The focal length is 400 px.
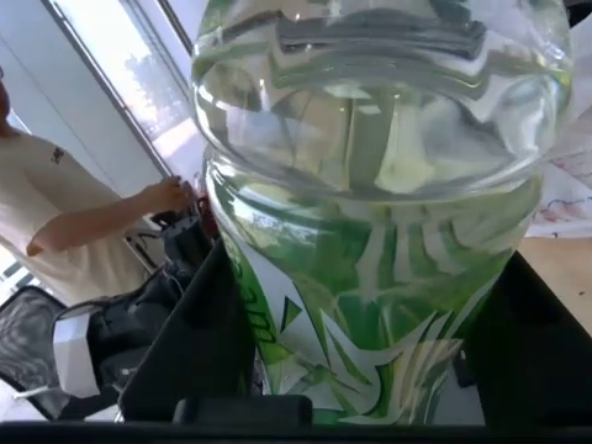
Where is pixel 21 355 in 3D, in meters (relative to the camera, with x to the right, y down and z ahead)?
(-0.929, 0.456, 1.434)

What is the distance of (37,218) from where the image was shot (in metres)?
1.043

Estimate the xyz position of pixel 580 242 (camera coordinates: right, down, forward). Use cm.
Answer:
(25.7, 1.8, 34.2)

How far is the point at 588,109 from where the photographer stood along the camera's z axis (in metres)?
0.478

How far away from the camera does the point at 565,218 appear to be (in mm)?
371

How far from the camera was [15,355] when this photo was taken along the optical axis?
1428mm

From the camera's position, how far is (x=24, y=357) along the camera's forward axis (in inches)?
56.52

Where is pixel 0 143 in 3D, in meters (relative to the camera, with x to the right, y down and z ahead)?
(-0.755, -0.201, 1.085)

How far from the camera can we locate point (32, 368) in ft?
4.690

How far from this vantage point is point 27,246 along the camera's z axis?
1048 mm

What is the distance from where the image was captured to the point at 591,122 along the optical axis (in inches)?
18.68

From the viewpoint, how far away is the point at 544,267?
346 millimetres
